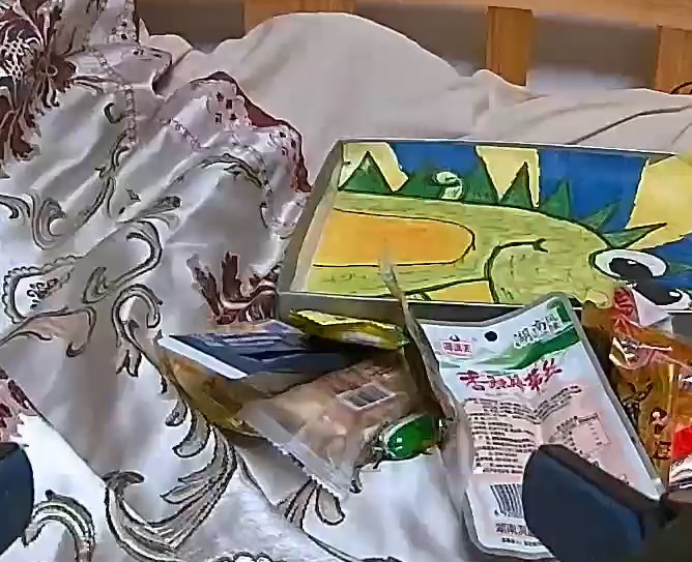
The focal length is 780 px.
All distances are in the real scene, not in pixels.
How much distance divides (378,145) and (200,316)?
0.912 feet

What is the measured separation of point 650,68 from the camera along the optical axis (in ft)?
2.565

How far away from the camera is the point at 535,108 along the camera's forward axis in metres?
0.730

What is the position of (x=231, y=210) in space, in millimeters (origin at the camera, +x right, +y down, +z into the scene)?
(-82, -50, 545)

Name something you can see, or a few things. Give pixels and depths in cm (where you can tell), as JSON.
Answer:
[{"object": "blue packet", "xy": [249, 352], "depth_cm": 34.1}, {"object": "clear packet", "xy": [326, 412]}, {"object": "orange bag", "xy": [673, 386], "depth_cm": 35.0}, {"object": "white pouch", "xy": [528, 417], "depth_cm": 37.6}]

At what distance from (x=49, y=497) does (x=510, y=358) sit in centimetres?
25.6

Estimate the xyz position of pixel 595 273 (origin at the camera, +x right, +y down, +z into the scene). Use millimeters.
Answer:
(179, -5, 532)

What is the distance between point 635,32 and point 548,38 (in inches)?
3.90

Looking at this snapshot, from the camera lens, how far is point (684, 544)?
0.081 m

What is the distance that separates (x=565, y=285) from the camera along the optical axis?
0.519m

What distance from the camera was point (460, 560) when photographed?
1.034 feet

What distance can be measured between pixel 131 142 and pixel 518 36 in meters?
0.423

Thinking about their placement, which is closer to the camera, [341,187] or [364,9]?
[341,187]

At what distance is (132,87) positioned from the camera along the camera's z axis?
63.5 cm

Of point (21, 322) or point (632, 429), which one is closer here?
point (632, 429)

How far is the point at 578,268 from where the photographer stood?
54.0cm

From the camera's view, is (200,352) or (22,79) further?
(22,79)

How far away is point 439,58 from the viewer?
79.8cm
